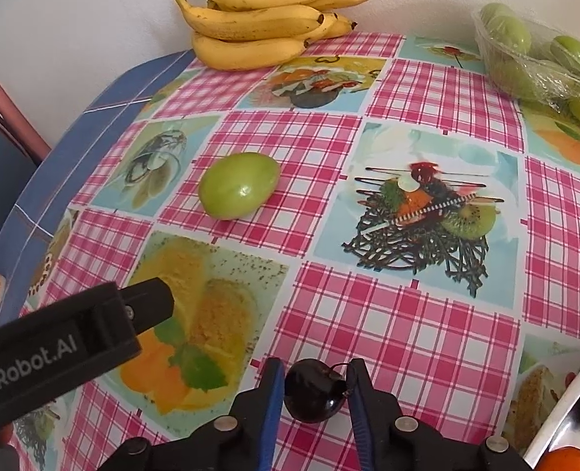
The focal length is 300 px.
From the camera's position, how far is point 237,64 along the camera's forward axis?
30.9cm

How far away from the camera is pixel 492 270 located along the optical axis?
5.32 inches

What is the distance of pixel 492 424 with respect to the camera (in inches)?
3.77

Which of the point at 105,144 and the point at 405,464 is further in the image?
the point at 105,144

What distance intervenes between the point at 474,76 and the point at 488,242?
0.201 meters

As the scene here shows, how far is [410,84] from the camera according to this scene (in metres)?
0.233

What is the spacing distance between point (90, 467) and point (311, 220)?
0.228 m

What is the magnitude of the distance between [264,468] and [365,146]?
7.68 inches

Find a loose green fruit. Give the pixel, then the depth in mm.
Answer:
(240, 186), 172 mm

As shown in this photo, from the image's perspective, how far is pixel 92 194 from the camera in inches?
10.95

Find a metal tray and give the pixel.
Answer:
[568, 413]

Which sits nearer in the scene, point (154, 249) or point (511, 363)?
point (511, 363)

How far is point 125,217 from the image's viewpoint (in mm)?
233

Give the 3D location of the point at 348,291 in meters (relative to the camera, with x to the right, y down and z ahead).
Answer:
(0.030, 0.028, 0.151)

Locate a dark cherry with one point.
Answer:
(312, 396)

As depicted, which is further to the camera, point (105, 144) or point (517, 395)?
point (105, 144)

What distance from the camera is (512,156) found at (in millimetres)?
167

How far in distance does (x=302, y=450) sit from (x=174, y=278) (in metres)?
0.129

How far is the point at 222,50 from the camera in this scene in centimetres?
31.0

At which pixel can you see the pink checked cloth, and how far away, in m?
(405, 334), 0.132 m

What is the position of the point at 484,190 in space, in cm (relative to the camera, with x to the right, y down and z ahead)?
(12.0, -3.3, 16.0)
